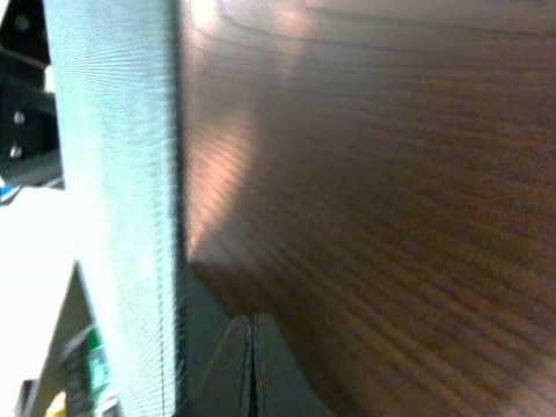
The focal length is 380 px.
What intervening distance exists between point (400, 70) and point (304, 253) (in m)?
0.095

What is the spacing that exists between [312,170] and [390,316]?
84mm

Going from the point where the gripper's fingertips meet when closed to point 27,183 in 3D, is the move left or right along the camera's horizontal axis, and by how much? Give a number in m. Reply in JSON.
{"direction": "left", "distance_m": 0.146}

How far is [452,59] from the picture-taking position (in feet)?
0.492

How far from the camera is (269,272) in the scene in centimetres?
20.7

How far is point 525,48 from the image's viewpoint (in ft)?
0.429

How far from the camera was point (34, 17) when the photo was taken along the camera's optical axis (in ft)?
0.749

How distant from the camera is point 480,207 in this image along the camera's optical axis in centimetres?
13.1

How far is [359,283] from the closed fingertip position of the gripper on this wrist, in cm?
7.8

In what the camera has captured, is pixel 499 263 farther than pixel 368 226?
No

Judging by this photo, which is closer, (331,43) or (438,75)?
(438,75)

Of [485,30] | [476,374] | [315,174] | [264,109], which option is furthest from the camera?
[264,109]

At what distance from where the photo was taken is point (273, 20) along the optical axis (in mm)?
262

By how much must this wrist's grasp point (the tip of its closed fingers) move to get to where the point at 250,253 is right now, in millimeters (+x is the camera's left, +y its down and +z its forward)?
(8, -8, 129)

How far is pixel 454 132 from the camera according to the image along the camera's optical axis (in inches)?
5.63

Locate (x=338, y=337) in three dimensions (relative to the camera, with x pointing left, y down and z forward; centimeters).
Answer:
(-2.5, 5.5, 16.3)

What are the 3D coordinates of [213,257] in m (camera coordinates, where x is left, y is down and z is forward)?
(0.044, 0.034, 0.255)

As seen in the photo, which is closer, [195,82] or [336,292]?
[336,292]

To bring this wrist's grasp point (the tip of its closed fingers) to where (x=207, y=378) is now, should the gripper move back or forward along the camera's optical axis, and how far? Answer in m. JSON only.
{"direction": "back", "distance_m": 0.029}

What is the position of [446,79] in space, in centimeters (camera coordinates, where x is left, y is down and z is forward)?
(-6.5, -5.0, 15.0)

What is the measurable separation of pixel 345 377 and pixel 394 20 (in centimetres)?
15.9

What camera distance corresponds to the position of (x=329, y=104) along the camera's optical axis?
0.653 feet

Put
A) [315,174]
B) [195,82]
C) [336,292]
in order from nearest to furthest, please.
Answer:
1. [336,292]
2. [315,174]
3. [195,82]

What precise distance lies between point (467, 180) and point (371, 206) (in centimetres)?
4.0

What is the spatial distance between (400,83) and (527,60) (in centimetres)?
4.8

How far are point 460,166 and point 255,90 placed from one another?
0.161 metres

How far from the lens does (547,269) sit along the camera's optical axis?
4.47 inches
